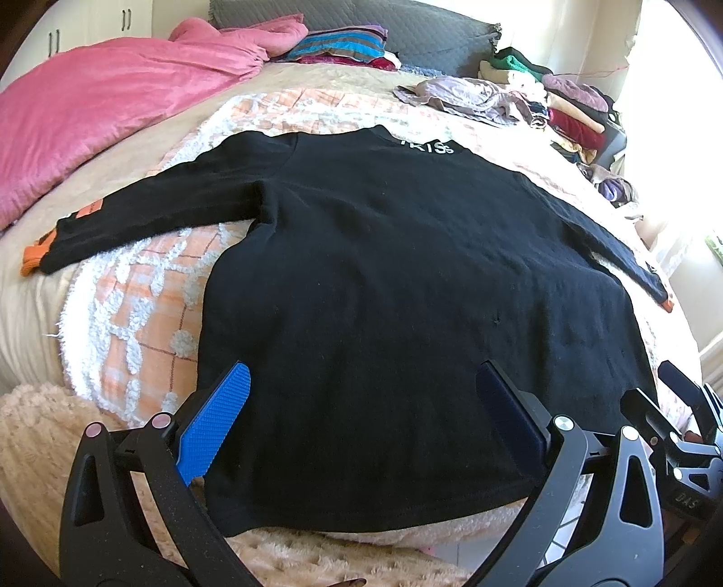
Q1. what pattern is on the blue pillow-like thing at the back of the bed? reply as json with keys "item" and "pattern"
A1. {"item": "blue pillow-like thing", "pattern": "striped"}

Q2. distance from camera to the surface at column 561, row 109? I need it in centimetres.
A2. 113.4 centimetres

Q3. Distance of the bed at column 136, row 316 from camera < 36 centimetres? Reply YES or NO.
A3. YES

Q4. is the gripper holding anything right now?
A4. no, its jaws are open and there's nothing gripped between them.

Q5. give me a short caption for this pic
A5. long-sleeved black top spread out on a bed

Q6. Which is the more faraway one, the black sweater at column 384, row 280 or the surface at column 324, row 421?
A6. the black sweater at column 384, row 280

